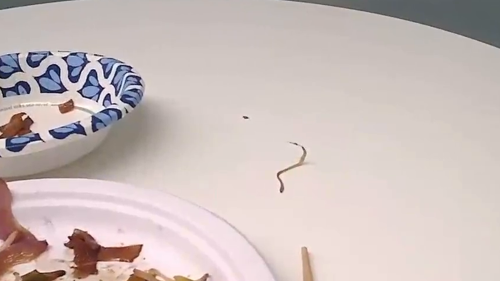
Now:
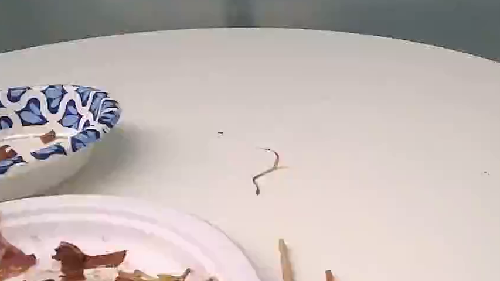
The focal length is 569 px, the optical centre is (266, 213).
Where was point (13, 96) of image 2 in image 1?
[32, 61]
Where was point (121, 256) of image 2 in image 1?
[136, 250]
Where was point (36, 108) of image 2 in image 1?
[55, 75]
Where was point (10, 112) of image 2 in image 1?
[29, 77]
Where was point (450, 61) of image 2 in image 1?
[486, 57]
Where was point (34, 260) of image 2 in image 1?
[46, 247]
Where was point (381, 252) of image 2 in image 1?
[407, 270]
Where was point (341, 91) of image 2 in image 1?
[372, 81]
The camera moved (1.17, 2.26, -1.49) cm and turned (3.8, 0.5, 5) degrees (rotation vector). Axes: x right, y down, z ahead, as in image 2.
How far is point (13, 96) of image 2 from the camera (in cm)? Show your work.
Same point in image 1: (32, 61)
Lens distortion: too large to triangulate
Depth by eye ≈ 48.9 cm
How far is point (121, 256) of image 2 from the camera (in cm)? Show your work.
Same point in image 1: (136, 250)
Lens distortion: small
With the camera's turn undone = (136, 250) rotated by (-3.8, -0.5, -5) degrees = (135, 300)
Shift in y = 300 - 256 = 44 px
Pixels from centre = 300 - 213 = 87 px
Depth = (focal length * move down - pixels from centre * move ahead) / shift = (569 * 2.26 - 87 * (-1.49)) / 44 = (1285.94 - (-129.63)) / 44 = 1415.57 / 44 = 32.2 cm
